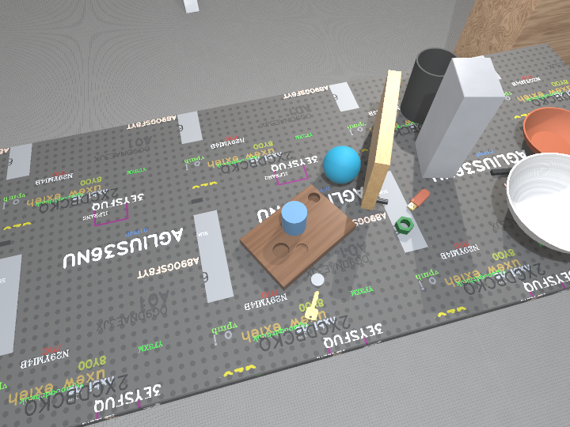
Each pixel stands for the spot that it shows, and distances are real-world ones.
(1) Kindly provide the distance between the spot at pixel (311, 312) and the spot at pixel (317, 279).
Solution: Roughly 2 inches
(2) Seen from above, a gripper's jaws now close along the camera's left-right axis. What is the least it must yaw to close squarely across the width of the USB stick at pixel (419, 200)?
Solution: Roughly 47°
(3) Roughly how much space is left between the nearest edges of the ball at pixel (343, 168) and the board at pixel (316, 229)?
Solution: Roughly 1 inch
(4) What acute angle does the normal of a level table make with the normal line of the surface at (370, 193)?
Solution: Roughly 90°
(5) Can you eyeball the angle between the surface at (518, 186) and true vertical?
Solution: Roughly 44°
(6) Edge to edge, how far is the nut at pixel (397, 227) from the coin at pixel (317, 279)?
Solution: Roughly 6 inches
